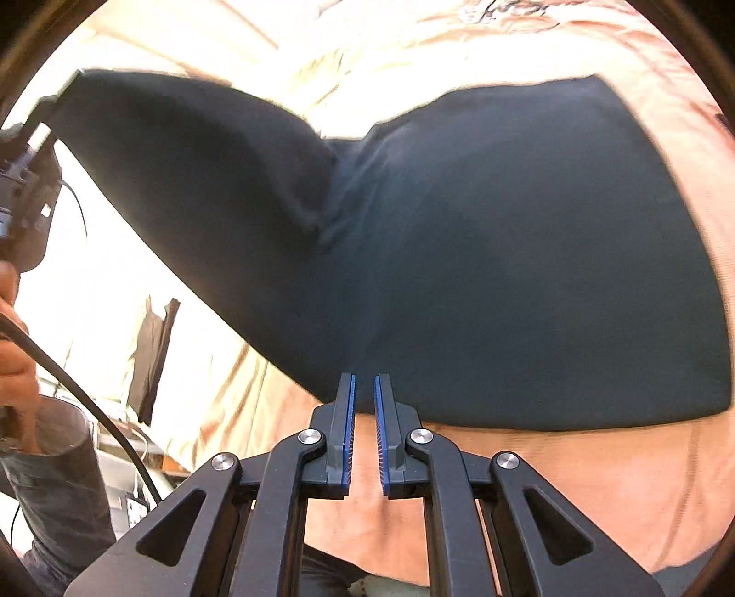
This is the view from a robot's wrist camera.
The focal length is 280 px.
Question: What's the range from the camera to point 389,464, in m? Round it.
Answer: 0.07

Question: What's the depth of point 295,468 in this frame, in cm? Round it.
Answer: 6

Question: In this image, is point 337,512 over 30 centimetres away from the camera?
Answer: No.

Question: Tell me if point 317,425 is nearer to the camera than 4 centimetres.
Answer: No.

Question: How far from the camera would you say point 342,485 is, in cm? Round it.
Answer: 6

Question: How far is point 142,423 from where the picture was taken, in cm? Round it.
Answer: 55

